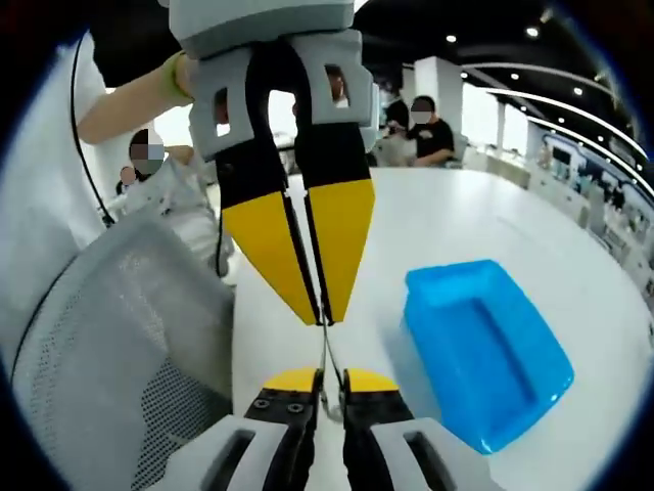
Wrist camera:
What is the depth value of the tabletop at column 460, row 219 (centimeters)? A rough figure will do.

40 centimeters from the camera.

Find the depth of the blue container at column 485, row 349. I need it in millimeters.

Looks like 163 millimeters.

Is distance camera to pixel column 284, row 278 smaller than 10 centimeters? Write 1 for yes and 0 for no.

1

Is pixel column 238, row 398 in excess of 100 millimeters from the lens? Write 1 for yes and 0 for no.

1

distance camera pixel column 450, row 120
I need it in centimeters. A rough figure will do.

Close to 274 centimeters.

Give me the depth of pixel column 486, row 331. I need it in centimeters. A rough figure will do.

18 centimeters from the camera.

